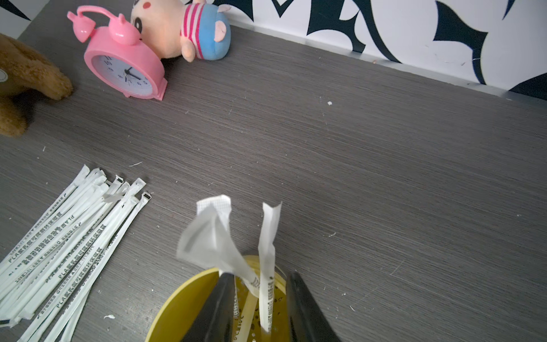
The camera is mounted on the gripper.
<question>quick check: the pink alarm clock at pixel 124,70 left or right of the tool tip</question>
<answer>left</answer>
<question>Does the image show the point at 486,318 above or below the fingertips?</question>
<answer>below</answer>
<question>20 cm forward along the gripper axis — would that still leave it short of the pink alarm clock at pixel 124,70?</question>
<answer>yes</answer>
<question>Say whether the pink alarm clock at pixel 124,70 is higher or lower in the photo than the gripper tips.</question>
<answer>higher</answer>
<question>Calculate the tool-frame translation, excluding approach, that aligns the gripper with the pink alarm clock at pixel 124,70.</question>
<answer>left: 22.8 cm / up: 8.7 cm</answer>
